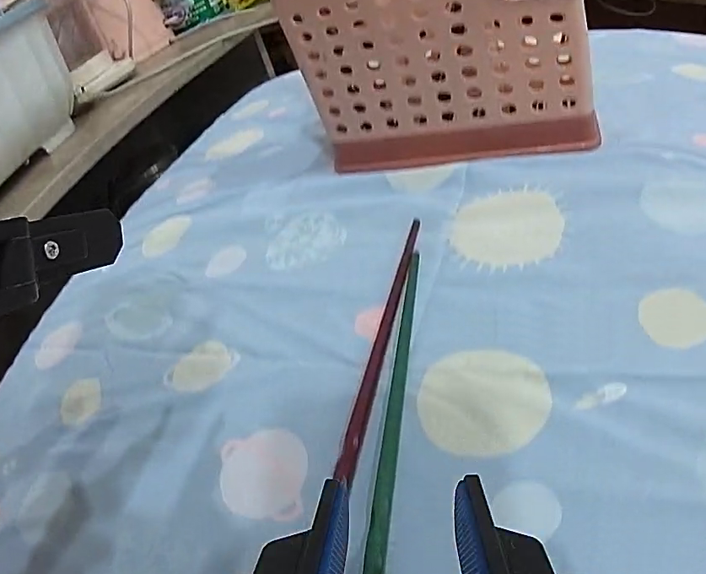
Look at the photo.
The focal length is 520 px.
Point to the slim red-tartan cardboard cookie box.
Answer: can't see any slim red-tartan cardboard cookie box
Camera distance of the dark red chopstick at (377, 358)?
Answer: roughly 0.232 metres
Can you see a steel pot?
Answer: no
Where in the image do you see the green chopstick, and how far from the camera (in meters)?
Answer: (390, 476), 0.185 metres
